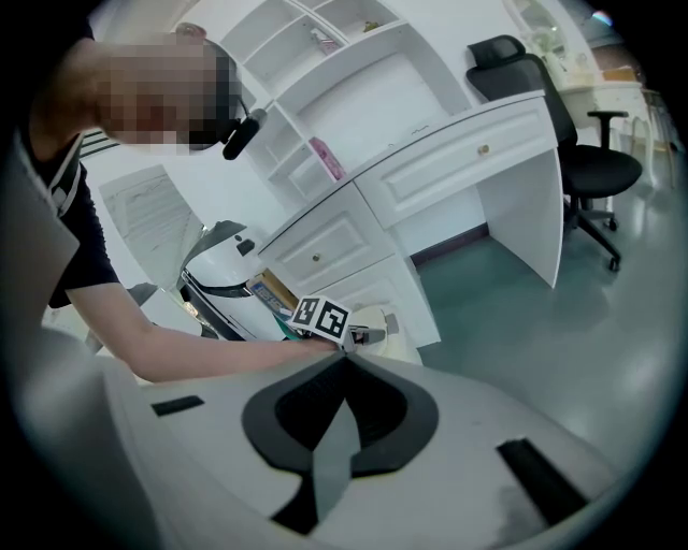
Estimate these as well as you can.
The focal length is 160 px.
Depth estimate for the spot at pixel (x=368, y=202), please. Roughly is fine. 37 cm
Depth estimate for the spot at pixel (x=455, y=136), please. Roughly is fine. 25 cm
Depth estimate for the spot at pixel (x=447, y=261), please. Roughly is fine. 102 cm
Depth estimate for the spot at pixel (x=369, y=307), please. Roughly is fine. 52 cm
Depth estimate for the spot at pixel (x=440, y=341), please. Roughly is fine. 66 cm
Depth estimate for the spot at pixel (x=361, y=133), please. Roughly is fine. 76 cm
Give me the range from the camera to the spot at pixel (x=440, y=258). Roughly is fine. 110 cm
